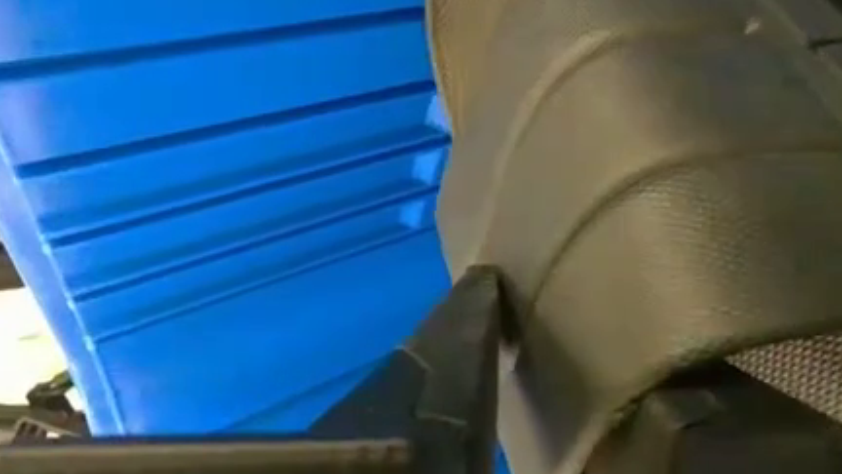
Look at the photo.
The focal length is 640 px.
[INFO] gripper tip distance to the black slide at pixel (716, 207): 41 millimeters.
